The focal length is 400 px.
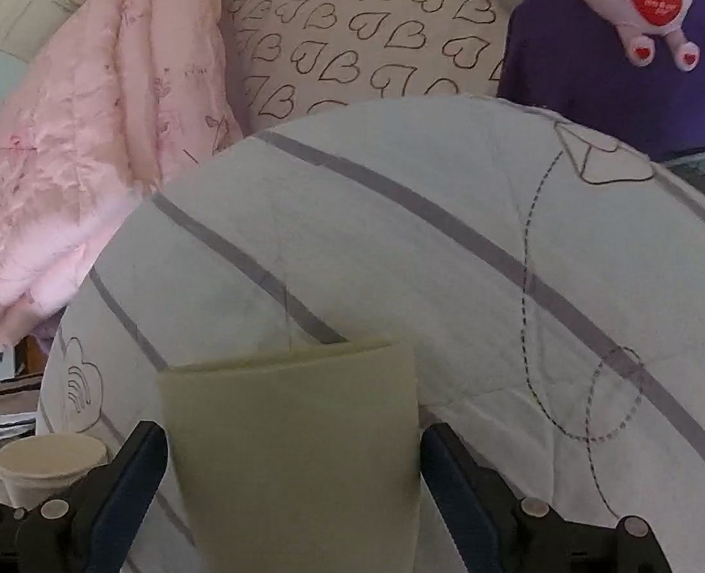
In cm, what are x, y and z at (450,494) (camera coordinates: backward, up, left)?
(-8.7, -5.0, -2.6)

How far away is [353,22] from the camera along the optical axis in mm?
695

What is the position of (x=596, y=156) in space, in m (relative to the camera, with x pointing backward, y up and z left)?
(-0.122, 0.049, -0.091)

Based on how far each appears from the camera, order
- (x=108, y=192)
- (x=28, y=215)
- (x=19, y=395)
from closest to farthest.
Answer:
(x=108, y=192)
(x=28, y=215)
(x=19, y=395)

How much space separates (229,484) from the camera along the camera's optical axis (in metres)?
0.08

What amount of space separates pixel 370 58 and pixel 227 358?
68.8 cm

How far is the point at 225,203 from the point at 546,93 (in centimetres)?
30.6

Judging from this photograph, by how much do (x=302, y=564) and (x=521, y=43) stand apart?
1.380 ft

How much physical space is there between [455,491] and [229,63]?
0.97 meters

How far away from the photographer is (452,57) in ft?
1.98

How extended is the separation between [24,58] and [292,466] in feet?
6.92

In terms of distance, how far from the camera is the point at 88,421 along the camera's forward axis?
0.20m

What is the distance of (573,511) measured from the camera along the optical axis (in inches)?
4.09

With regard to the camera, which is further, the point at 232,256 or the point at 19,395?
the point at 19,395

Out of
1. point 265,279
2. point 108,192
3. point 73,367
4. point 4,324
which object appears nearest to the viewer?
point 265,279

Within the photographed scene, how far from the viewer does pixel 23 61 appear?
1.16 meters

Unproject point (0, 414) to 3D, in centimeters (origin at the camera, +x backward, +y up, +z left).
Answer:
(-55.9, -25.6, 72.9)

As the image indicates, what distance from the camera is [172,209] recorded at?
0.20m

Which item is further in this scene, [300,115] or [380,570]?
[300,115]

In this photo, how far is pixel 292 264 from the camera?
0.524ft

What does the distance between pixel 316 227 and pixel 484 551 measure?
12.8cm

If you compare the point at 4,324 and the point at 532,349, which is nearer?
the point at 532,349

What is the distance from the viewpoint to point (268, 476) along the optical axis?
0.08 metres
